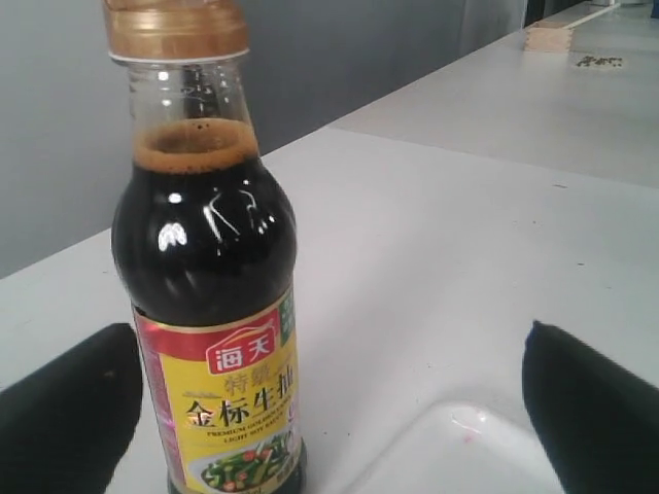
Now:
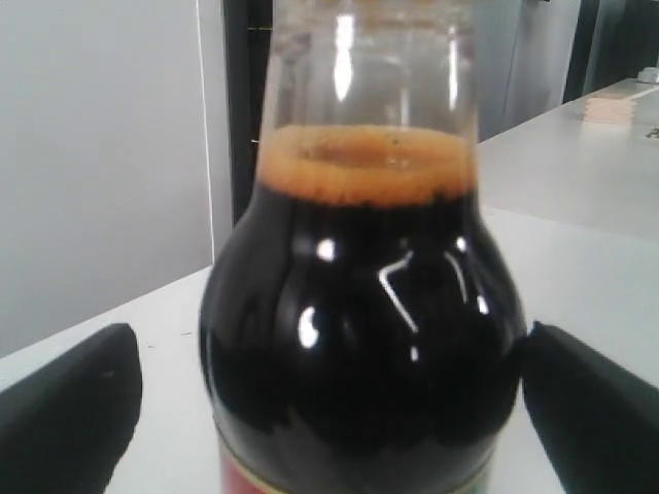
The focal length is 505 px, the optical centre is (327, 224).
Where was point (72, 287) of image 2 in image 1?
[42, 229]
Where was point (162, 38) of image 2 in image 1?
out of view
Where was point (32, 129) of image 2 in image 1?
out of view
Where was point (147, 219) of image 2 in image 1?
[106, 164]
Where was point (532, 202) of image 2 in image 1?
[450, 135]
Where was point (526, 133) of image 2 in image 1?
[467, 65]
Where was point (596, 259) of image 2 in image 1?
[484, 185]
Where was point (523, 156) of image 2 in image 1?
[456, 91]
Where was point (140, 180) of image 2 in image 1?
[95, 127]
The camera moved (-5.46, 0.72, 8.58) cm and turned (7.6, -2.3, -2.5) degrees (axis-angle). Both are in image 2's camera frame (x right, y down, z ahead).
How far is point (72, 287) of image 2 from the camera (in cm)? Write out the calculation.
Match in image 1: (42, 229)
Lens distortion: small
With the camera's turn undone = (42, 229) rotated by (-7.6, 2.3, 2.5) degrees = (65, 284)
Parallax in x = 65 - 72 = -7 px, too small to triangulate
Depth by eye ≈ 77.5 cm
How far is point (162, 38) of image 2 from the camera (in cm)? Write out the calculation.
Match in image 1: out of view, so can't triangulate
Depth by eye ≈ 77.3 cm
